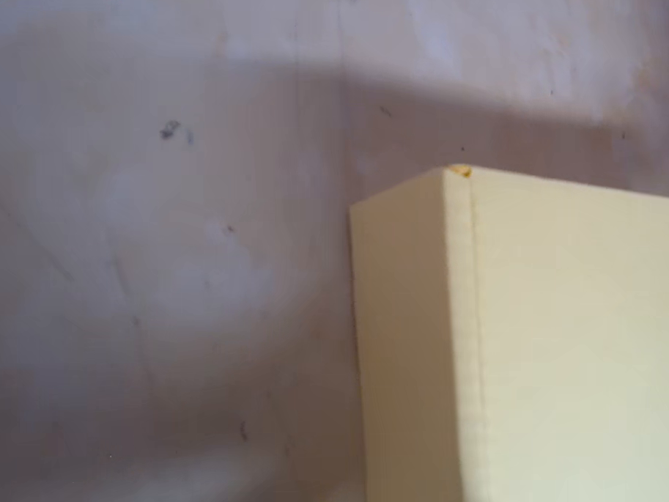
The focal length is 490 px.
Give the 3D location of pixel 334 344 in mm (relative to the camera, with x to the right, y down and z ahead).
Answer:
(1, 21, 120)

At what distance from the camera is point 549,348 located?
0.096 m

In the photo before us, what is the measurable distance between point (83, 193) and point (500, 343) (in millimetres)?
77

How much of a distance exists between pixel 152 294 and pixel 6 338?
0.067 ft

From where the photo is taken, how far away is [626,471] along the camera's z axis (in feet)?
0.343

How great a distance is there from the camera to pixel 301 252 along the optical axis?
0.388ft

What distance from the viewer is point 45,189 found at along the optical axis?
98mm

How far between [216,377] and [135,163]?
4.0 cm

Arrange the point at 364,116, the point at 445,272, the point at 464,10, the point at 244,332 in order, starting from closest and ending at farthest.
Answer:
the point at 445,272
the point at 244,332
the point at 364,116
the point at 464,10

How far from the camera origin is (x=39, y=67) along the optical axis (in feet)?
0.330

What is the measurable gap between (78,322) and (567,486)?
9.7 centimetres

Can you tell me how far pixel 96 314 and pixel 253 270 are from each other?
0.092 feet

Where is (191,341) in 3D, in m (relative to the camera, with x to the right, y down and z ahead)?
(-0.026, 0.017, 0.105)

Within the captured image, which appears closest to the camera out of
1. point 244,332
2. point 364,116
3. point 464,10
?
point 244,332

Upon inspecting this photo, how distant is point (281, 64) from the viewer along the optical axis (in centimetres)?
12.2

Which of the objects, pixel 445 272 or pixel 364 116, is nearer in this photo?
pixel 445 272

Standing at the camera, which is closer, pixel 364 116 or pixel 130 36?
pixel 130 36

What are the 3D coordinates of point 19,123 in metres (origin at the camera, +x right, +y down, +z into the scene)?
(-0.047, -0.018, 0.098)

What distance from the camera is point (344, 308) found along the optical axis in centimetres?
12.2

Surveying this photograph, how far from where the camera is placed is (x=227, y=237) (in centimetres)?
11.1

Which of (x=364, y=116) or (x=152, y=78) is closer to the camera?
(x=152, y=78)

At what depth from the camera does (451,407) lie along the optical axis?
0.088m

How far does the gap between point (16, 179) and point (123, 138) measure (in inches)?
0.67
